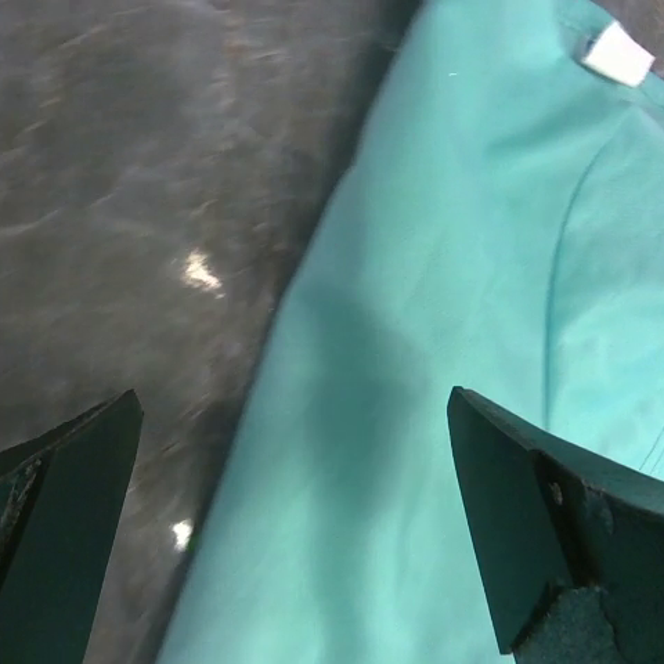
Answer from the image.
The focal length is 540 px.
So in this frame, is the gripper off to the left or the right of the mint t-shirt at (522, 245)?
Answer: Left
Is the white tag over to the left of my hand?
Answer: No
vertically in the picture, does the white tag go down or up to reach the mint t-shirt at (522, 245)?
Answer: Down
